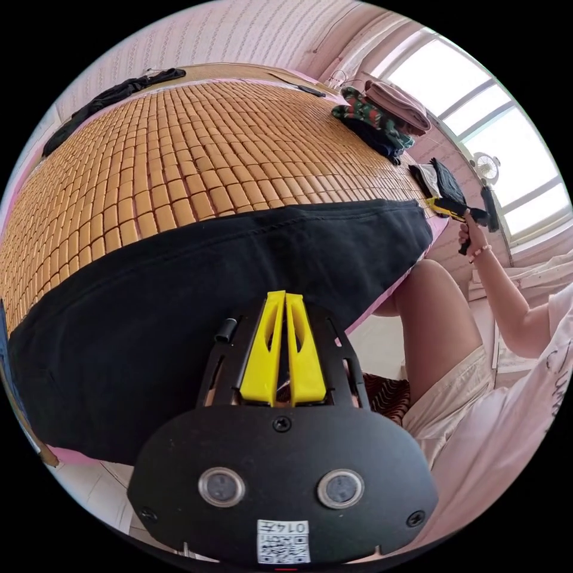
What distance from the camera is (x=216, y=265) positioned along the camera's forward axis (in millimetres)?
199

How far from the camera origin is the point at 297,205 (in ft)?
0.898

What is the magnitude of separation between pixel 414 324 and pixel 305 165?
0.526 m

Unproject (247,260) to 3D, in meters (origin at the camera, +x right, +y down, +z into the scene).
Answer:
(-0.057, -0.041, 0.218)

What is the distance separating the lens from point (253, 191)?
0.872 ft

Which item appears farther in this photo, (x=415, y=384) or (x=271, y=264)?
(x=415, y=384)

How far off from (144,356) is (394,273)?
0.487m

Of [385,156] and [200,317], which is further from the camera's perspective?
[385,156]

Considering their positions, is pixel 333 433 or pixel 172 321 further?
pixel 172 321

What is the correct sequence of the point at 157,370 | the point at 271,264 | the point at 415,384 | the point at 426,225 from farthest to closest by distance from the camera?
1. the point at 426,225
2. the point at 415,384
3. the point at 271,264
4. the point at 157,370

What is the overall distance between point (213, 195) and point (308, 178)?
215mm

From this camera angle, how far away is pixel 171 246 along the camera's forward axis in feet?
0.598

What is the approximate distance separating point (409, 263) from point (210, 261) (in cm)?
49.0

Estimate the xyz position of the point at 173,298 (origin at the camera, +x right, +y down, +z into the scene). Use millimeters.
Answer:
(-138, 8, 172)

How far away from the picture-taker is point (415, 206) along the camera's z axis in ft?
1.659

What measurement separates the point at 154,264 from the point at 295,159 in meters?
0.378

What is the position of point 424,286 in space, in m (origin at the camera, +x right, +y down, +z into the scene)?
(0.409, -0.016, 0.416)

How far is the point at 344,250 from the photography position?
0.939ft

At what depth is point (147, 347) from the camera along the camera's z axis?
147 millimetres

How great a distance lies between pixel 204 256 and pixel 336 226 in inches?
9.14

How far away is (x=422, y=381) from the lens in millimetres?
310

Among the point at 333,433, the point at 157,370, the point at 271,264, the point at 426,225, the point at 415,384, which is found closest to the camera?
the point at 333,433

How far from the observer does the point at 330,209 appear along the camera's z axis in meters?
0.298
